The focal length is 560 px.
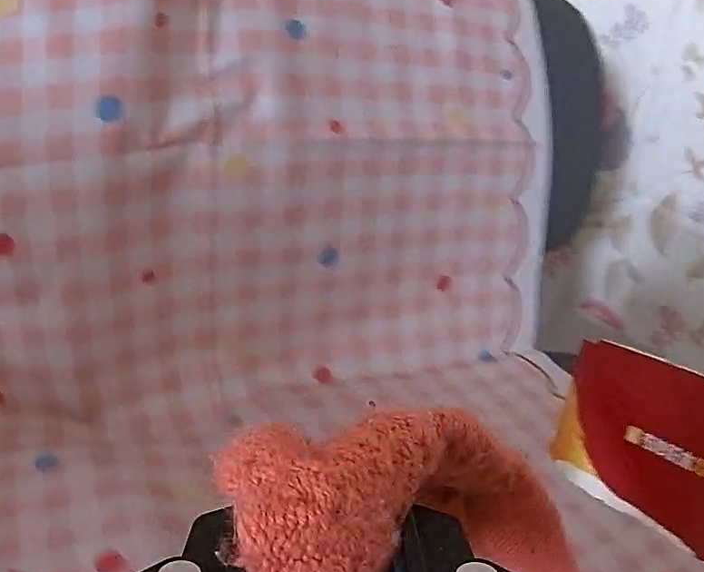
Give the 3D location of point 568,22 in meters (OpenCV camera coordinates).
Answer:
(0.210, -0.257, 0.470)

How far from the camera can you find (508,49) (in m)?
0.436

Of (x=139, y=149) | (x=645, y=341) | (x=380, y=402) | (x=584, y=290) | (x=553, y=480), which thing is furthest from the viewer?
(x=584, y=290)

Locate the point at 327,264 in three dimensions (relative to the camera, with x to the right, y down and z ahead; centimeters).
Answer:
(-1.8, -1.5, 40.2)

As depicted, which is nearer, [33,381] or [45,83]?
[45,83]

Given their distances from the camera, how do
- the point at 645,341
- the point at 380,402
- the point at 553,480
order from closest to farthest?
the point at 553,480 < the point at 380,402 < the point at 645,341

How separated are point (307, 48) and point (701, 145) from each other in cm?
51.7

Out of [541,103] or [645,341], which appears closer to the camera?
[541,103]

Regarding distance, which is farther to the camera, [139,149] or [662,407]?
[139,149]

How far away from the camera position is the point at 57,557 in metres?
0.221

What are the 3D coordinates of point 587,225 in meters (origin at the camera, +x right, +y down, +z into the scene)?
(0.328, -0.088, 0.729)

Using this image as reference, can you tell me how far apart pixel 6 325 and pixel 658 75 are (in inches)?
29.20

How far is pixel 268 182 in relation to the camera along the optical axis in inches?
13.83

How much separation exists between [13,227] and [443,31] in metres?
0.335

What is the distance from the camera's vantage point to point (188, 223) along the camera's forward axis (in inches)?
13.28

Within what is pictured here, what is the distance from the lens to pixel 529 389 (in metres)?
0.453

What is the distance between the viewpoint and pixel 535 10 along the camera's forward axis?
448 millimetres

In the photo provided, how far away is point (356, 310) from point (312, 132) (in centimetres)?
14.6

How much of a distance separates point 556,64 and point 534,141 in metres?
0.082

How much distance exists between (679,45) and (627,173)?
0.191 meters

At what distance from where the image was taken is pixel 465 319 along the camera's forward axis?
482 millimetres

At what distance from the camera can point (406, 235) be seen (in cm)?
43.2

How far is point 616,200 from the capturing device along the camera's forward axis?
68.9 centimetres
